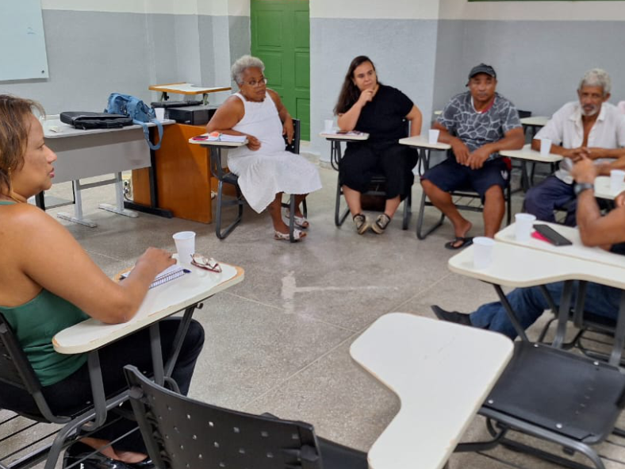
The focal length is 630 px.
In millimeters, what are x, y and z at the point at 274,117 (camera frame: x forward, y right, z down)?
(4616, -280, -854)

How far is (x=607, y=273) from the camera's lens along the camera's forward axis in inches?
76.0

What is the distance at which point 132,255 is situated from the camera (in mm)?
4209

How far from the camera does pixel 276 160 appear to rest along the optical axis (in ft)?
14.6

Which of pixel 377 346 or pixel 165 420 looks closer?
pixel 165 420

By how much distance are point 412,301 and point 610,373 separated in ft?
5.34

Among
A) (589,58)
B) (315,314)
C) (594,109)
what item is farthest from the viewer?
(589,58)

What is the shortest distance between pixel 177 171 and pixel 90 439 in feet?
10.0

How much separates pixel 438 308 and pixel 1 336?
180 centimetres

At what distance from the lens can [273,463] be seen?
110 centimetres

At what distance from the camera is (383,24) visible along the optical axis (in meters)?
6.18

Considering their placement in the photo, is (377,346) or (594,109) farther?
(594,109)

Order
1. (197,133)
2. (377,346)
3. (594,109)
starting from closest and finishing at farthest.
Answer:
(377,346)
(594,109)
(197,133)

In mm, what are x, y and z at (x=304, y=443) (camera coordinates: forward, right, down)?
(1052, -13, 348)

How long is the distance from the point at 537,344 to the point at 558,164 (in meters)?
3.07

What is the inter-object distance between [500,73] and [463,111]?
2064 millimetres

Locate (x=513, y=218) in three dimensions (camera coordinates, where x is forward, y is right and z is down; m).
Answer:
(4.98, 1.61, -0.13)

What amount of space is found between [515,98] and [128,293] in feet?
17.6

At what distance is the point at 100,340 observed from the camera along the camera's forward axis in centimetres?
159

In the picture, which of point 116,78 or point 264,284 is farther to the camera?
point 116,78

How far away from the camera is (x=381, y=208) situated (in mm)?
5193

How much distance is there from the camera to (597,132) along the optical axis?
3963 millimetres

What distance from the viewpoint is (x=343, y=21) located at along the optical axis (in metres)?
6.41
